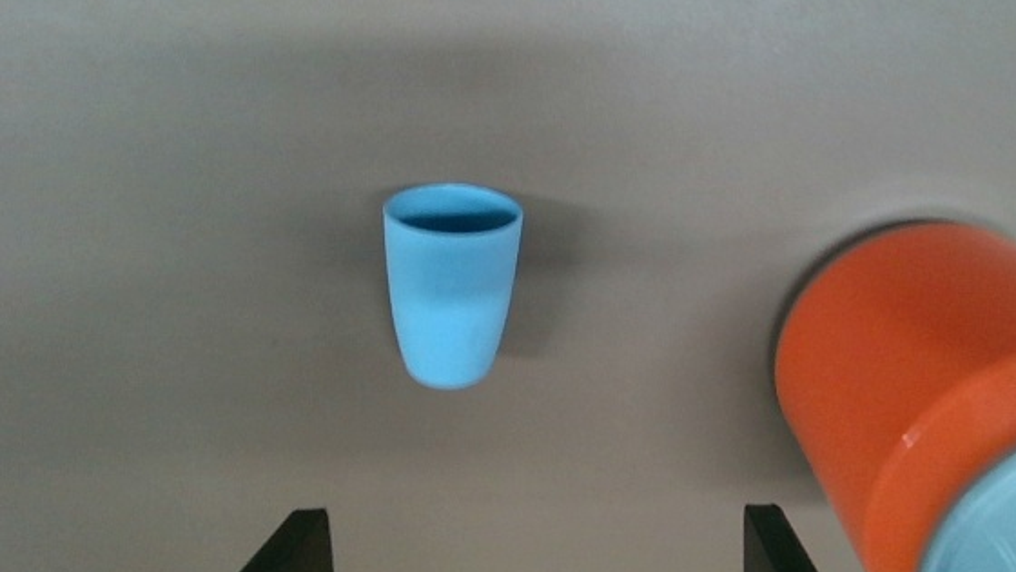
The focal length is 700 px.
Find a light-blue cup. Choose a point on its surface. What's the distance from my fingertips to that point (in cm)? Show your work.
Where the fingertips would meet: at (538, 518), depth ≈ 16.4 cm
Light-blue cup: at (429, 267), depth ≈ 37.8 cm
Forward = object depth - fingertip depth = 37.8 - 16.4 = 21.4 cm
Right of the fingertips ≈ -7.3 cm
Down from the fingertips ≈ -5.7 cm
Straight-line distance = sqrt(forward^2 + right^2 + down^2) = sqrt(21.4^2 + (-7.3)^2 + (-5.7)^2) = 23.3 cm
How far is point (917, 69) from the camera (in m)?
0.401
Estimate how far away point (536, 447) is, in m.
0.491
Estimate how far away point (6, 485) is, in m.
0.501
